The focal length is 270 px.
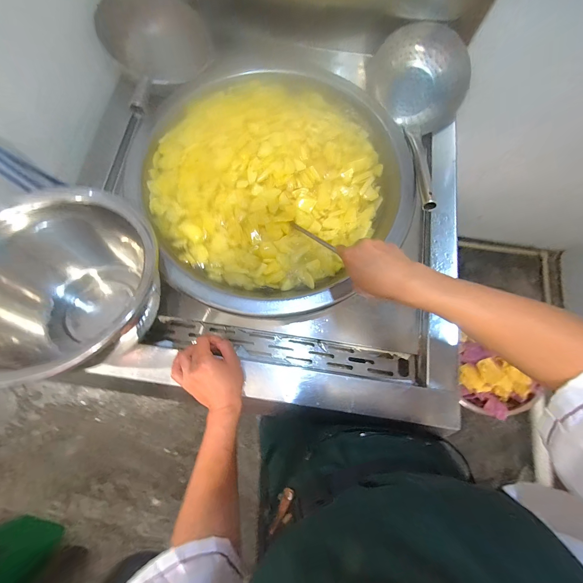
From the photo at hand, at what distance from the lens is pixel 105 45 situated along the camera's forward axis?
0.567 meters

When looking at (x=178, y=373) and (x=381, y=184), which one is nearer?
(x=178, y=373)

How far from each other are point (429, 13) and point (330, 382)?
2.597 ft

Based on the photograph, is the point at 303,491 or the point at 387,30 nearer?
the point at 303,491

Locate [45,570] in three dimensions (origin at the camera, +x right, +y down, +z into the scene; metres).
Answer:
(-0.922, 1.044, 1.012)

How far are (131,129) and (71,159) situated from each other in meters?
0.143

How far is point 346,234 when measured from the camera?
1.915 feet

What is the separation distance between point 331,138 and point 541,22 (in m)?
0.873

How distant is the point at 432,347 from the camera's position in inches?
20.04

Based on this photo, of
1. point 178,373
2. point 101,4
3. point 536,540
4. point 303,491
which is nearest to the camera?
point 536,540

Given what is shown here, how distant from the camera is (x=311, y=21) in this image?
638mm

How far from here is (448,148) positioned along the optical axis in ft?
1.976

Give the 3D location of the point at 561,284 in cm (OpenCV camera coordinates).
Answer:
(148.7, -4.0, 148.6)

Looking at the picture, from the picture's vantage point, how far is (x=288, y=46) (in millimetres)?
673

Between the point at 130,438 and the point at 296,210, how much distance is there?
135.7 cm

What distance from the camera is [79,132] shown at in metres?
0.570

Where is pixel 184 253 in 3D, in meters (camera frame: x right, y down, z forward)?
(-0.211, -0.075, 0.536)

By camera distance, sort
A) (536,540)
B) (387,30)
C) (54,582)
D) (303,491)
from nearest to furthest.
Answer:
1. (536,540)
2. (303,491)
3. (387,30)
4. (54,582)

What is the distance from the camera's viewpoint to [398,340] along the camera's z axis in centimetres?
82.5

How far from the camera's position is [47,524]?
1.065 metres

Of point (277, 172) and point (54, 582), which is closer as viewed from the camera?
point (277, 172)

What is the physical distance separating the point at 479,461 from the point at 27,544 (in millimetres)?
1896

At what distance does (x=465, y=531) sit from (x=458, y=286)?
0.219 m
